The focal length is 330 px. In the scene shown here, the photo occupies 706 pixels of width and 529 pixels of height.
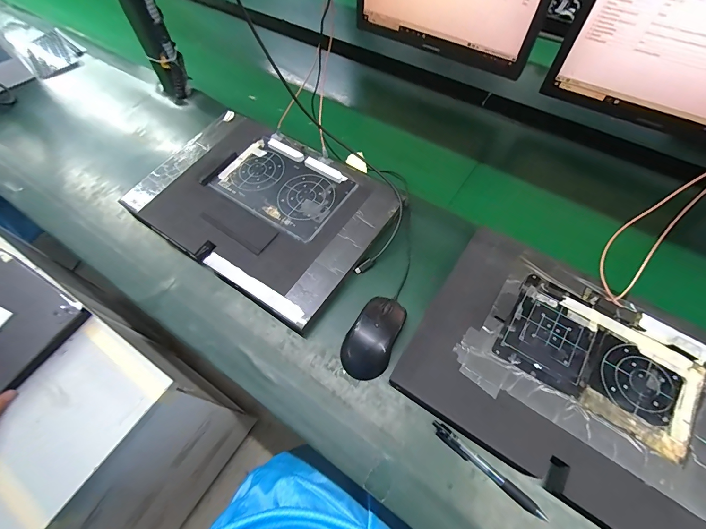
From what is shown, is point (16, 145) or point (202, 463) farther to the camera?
point (202, 463)

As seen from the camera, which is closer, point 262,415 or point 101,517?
point 101,517

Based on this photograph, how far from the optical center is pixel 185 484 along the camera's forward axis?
30.22 inches

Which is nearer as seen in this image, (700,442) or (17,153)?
(700,442)

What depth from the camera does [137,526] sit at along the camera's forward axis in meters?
0.67

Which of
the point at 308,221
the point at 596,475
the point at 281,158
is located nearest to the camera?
the point at 596,475

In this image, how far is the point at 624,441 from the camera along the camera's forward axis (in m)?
0.35

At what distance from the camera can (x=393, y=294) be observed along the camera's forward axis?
468mm

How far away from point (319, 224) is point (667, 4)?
559 mm

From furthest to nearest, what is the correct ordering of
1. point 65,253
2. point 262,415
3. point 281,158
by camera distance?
1. point 65,253
2. point 262,415
3. point 281,158

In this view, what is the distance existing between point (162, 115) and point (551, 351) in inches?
30.28

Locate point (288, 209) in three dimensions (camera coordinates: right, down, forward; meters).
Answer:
(-0.098, -0.083, 0.506)

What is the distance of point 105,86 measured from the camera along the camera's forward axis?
2.173 feet

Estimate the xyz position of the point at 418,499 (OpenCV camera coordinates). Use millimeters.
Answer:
(72, 257, 364)

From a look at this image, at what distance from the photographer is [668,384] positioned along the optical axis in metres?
0.38

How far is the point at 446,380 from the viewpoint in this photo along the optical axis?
1.291ft

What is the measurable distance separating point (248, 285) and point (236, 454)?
2.476 ft

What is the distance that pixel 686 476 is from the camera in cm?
33.9

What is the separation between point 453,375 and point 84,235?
585mm

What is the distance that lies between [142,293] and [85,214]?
19.5 centimetres

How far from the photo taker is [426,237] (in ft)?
1.66

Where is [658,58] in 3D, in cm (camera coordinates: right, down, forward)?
(45.4, -30.7, 49.4)

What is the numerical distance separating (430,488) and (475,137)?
0.67m
